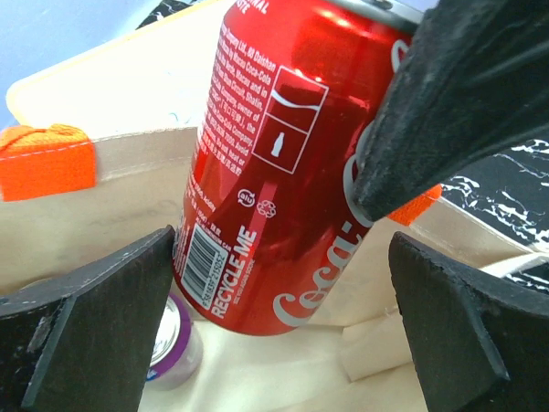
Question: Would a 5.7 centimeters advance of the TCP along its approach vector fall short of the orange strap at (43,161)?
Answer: No.

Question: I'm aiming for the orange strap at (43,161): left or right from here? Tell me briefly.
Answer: Left, judging by the image.

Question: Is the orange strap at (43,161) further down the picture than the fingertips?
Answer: No.

